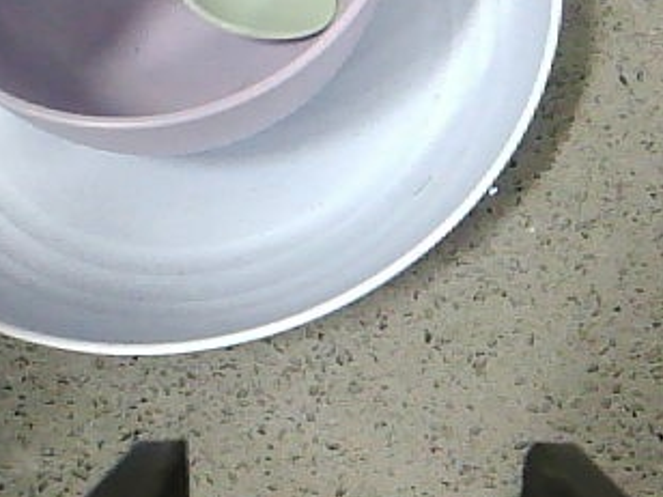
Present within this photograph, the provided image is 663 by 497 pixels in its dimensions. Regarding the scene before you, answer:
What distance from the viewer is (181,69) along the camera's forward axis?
32.1 centimetres

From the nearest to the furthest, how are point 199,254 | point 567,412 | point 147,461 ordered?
point 147,461 → point 567,412 → point 199,254

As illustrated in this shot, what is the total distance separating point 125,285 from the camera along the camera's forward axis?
290 mm

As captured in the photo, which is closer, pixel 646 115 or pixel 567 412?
pixel 567 412

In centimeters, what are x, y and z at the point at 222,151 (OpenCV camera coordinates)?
(-3.1, -2.8, 30.9)

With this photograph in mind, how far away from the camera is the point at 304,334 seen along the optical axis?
28.9 cm

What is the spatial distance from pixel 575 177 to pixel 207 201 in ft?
0.344

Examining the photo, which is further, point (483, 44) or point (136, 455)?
point (483, 44)

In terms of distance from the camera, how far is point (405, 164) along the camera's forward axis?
0.301 meters

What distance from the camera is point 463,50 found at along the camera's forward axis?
31.2 cm

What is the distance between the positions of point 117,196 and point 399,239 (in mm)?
84

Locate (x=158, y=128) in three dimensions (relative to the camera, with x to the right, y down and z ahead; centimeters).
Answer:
(-4.2, -2.9, 25.9)

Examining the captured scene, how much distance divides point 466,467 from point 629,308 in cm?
6.2

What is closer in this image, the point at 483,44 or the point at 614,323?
the point at 614,323

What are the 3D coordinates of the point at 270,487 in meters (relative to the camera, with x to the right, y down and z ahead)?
(-0.015, 0.061, 0.272)

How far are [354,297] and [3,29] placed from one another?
5.11 inches

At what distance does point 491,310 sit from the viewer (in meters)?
0.287

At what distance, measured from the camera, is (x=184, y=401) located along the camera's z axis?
0.284m

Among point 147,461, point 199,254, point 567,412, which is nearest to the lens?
point 147,461

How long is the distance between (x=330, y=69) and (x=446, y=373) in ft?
0.281

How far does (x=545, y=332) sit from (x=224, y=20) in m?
0.134

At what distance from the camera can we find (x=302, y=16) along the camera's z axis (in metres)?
0.317

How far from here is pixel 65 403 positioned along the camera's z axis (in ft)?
0.944
